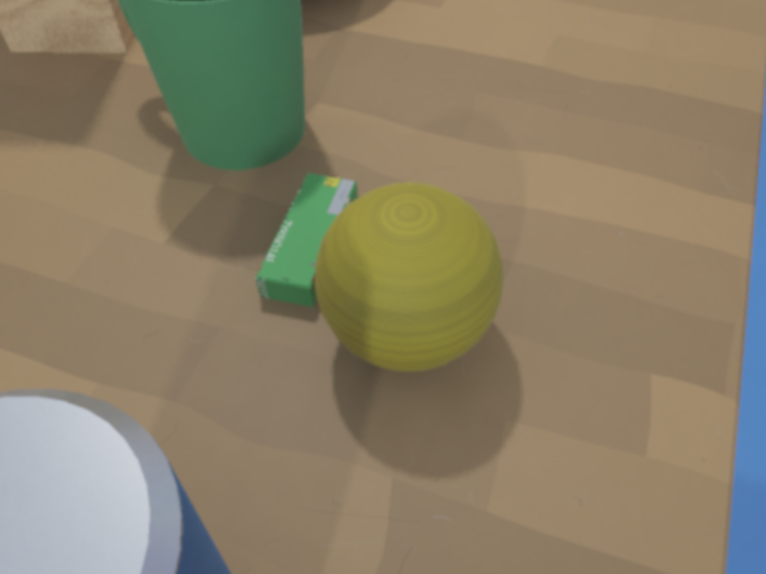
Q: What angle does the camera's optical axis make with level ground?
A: 52°
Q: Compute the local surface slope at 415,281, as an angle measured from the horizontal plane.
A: 40°
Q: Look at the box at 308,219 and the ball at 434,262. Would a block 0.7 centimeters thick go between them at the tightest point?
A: yes
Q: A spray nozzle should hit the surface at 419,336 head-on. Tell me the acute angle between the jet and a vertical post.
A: 76°
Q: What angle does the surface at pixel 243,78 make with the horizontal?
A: 86°
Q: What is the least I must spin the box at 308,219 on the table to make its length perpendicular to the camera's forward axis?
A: 74°
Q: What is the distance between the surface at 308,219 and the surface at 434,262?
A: 9.4 centimeters
